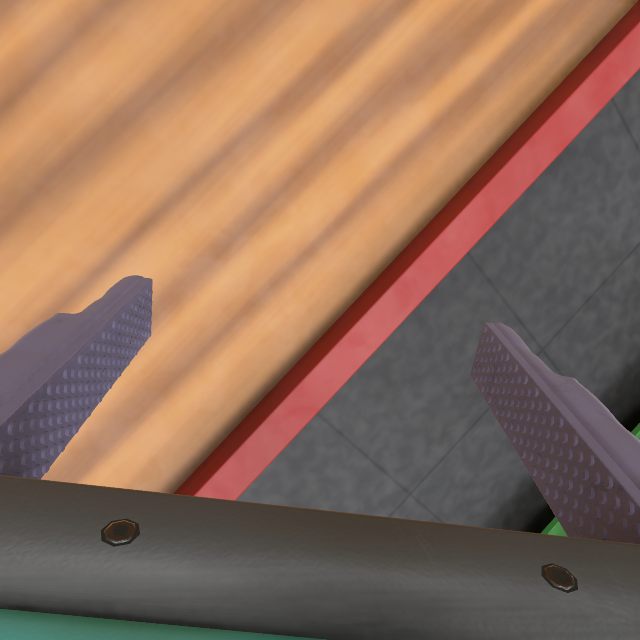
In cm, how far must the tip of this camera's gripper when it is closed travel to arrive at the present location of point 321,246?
20.9

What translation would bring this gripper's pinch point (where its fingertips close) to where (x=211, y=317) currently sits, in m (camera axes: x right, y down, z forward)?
(-0.080, -0.005, 0.186)

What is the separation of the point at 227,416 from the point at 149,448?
0.06m

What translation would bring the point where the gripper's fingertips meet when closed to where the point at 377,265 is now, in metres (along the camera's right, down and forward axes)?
(0.048, -0.047, 0.220)

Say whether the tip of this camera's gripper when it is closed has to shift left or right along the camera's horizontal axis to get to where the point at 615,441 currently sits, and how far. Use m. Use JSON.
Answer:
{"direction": "right", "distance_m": 0.074}

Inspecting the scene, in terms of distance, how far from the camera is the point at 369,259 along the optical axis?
0.42 m

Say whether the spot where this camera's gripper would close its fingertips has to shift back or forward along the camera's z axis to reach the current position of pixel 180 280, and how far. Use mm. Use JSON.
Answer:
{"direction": "forward", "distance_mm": 171}

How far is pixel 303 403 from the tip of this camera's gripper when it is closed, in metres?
0.20

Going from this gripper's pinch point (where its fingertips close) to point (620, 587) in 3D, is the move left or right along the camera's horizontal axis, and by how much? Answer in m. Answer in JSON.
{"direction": "right", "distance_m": 0.042}

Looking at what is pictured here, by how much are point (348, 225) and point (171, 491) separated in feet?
0.83

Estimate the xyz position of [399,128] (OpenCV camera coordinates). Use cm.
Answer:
(6.1, -14.7, 40.5)

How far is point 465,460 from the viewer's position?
1.64 metres

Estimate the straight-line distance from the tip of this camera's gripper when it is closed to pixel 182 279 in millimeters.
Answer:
200

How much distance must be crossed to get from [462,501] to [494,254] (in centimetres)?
78.6

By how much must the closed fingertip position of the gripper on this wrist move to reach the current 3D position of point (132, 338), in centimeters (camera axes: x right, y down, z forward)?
(-6.3, 0.3, -2.7)

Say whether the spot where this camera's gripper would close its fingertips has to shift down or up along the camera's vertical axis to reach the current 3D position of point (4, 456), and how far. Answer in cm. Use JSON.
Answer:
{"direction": "down", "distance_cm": 2.4}

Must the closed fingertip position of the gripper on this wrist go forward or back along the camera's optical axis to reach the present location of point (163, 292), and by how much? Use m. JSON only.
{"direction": "forward", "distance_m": 0.170}

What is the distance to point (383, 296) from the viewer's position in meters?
0.40

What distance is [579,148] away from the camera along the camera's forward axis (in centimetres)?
148.6

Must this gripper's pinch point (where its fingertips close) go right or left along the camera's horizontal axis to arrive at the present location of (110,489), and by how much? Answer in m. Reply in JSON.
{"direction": "left", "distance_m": 0.029}
